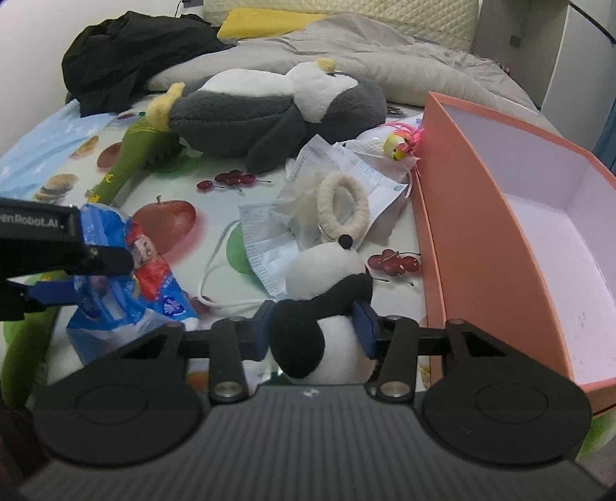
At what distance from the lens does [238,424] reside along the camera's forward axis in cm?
4.5

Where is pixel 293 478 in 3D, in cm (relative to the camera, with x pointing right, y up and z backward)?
(-0.3, -3.8, -3.4)

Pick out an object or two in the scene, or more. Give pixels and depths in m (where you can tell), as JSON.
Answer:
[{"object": "small panda", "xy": [327, 301], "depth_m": 0.139}, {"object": "orange box", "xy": [481, 246], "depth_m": 0.149}, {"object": "wrapped ring", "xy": [341, 208]}, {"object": "mask", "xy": [266, 246], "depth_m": 0.237}]

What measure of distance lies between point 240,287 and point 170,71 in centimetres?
62.6

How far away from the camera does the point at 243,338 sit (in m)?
0.089

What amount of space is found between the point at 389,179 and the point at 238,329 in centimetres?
25.2

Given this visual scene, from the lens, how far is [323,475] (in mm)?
34

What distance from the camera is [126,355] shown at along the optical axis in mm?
65

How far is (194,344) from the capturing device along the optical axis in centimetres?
8.1

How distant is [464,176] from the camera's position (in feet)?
0.599

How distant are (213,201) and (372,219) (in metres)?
0.172

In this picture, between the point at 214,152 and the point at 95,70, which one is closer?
the point at 214,152

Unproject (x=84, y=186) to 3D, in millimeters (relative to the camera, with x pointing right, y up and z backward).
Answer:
(-331, 77, -315)

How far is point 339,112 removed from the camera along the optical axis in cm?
32.7

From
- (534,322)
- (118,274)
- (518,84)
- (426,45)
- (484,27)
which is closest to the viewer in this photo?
(534,322)

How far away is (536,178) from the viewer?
325 mm

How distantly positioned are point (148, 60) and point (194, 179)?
496 millimetres

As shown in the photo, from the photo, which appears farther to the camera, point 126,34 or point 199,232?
point 126,34
